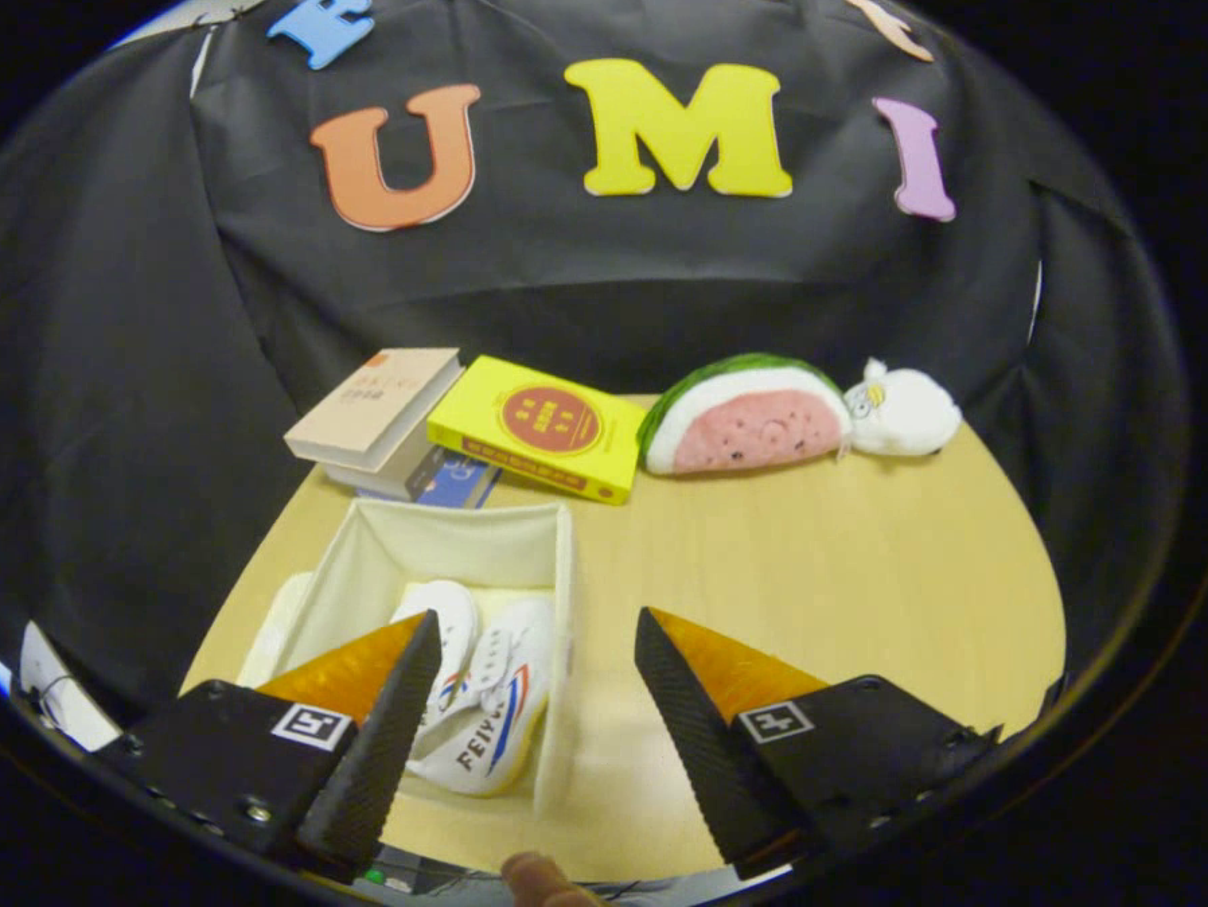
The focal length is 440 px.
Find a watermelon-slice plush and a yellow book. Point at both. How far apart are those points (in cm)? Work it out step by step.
Watermelon-slice plush: at (752, 413), depth ≈ 48.2 cm
Yellow book: at (518, 417), depth ≈ 55.7 cm
Offset across the image ≈ 28.4 cm
Depth offset = 55.7 - 48.2 = 7.5 cm
Distance = √(offset across the image² + depth offset²) = √(28.4² + 7.5²) = 29.4 cm
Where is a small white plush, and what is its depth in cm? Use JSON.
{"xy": [907, 417], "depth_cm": 44.2}
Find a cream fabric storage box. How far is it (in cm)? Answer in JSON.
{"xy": [501, 548], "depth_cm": 35.9}
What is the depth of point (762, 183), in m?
0.522
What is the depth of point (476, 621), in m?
0.387
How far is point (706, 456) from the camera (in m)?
0.509
